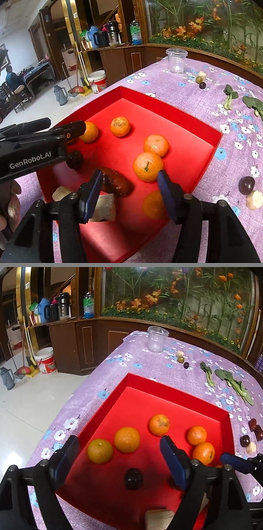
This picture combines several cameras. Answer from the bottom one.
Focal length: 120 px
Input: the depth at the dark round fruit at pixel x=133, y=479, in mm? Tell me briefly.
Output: In this image, the depth of the dark round fruit at pixel x=133, y=479 is roughly 118mm.
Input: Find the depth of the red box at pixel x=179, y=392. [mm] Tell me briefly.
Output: From the viewpoint of this photo, the red box at pixel x=179, y=392 is 228mm away.
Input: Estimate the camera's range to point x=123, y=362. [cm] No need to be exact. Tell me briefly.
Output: Seen from the camera, point x=123, y=362 lies at a depth of 33cm.
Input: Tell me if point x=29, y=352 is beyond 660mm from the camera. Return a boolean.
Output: True
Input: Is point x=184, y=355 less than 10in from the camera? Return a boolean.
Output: False
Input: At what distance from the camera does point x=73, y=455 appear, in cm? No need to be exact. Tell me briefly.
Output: Seen from the camera, point x=73, y=455 lies at a depth of 9cm.
